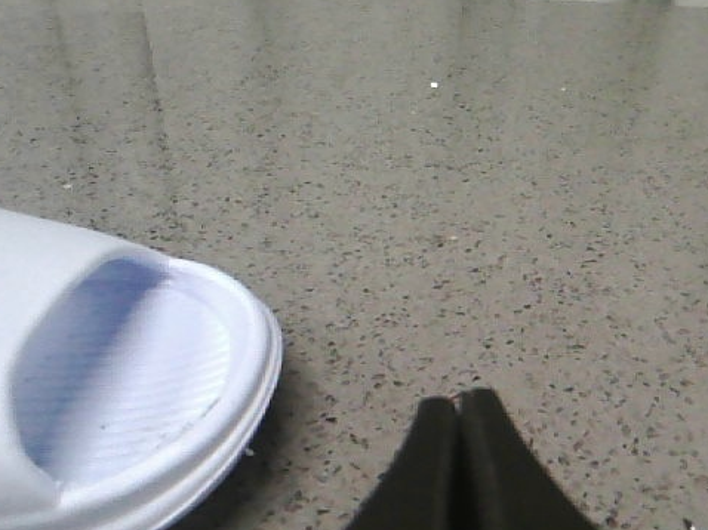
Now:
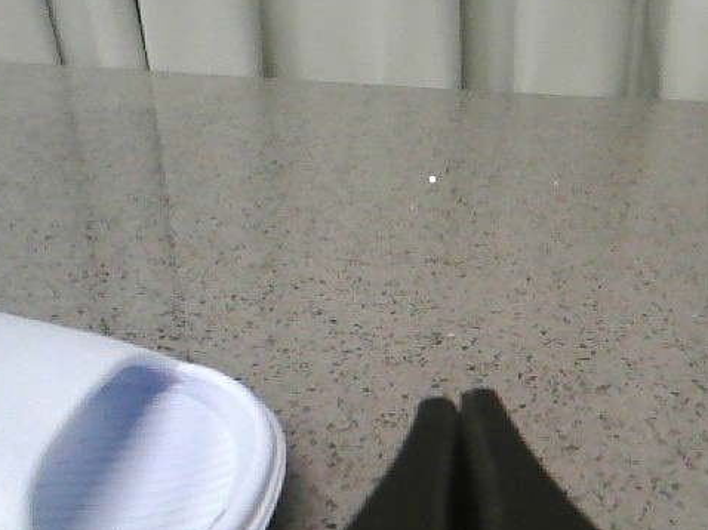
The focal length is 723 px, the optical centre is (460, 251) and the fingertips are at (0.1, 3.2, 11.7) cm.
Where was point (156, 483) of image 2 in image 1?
[147, 376]
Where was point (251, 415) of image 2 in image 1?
[246, 312]
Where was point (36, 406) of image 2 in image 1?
[16, 296]
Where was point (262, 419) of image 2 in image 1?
[259, 317]
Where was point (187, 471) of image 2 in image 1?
[179, 365]
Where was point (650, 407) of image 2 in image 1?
[660, 308]
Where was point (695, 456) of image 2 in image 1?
[705, 355]
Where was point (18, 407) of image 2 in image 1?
out of view
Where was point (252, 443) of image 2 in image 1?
[247, 338]
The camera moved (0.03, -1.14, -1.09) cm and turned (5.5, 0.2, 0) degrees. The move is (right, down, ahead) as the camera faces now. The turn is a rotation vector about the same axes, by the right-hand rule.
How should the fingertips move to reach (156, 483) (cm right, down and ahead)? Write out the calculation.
In image 1: (147, 376)
Lens distortion: small
Corrected for the turn = (147, 376) rotated by (-5.5, -0.2, 0) degrees = (137, 449)
Shift in y = 449 - 483 = -34 px
Pixels from centre = 449 - 251 = 198 px
Depth = (focal length · move down - pixels from centre · move ahead) / shift = (723 · (-1.14) - 198 · (-1.09)) / (-34) = (-824.22 - (-215.82)) / (-34) = -608.4 / (-34) = 17.9 cm
Right of the camera = (x - centre x) · depth / focal length = (156 - 460) · 17.9 / 723 = -7.5 cm
Down from the camera = (y - centre y) · depth / focal length = (483 - 251) · 17.9 / 723 = 5.7 cm
From the fingertips = (right, down, depth) - fingertips = (-7.5, 5.7, 17.9) - (0.1, 3.2, 11.7) = (-7.6, 2.5, 6.2) cm
Between the fingers? no
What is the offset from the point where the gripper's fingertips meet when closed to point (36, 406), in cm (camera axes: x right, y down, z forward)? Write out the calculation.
In image 1: (16, 296)
Lens distortion: small
Corrected for the turn = (16, 296) rotated by (-5.5, -0.2, 0) degrees = (8, 366)
Shift in y = 366 - 406 = -40 px
Pixels from centre = 366 - 251 = 115 px
Depth = (focal length · move down - pixels from centre · move ahead) / shift = (723 · (-1.14) - 115 · (-1.09)) / (-40) = (-824.22 - (-125.35)) / (-40) = -698.87 / (-40) = 17.5 cm
Right of the camera ≈ -10.1 cm
Down from the camera ≈ 3.7 cm
From the fingertips = (right, down, depth) - fingertips = (-10.1, 3.7, 17.5) - (0.1, 3.2, 11.7) = (-10.2, 0.5, 5.8) cm
Between the fingers? no
